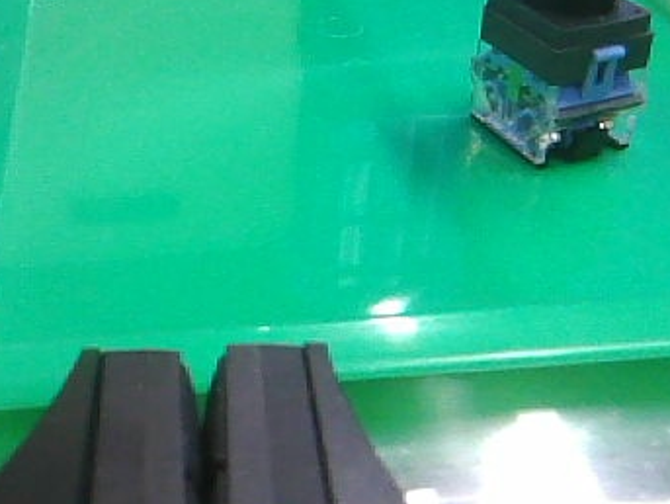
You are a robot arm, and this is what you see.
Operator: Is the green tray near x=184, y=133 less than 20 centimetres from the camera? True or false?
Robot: false
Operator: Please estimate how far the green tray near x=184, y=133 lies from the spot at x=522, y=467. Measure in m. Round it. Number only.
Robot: 0.14
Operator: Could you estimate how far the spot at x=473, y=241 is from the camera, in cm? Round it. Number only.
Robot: 24
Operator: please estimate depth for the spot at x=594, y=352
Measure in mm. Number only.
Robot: 168
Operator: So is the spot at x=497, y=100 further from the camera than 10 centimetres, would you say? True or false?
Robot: true
